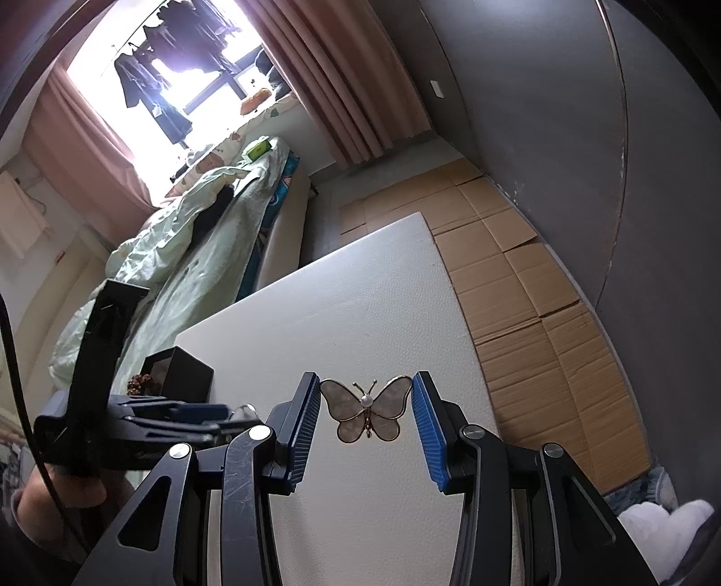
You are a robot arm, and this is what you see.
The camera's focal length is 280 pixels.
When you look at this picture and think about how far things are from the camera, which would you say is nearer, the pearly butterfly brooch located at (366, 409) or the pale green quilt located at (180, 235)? the pearly butterfly brooch
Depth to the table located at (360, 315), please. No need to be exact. 23cm
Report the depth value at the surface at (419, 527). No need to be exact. 11cm
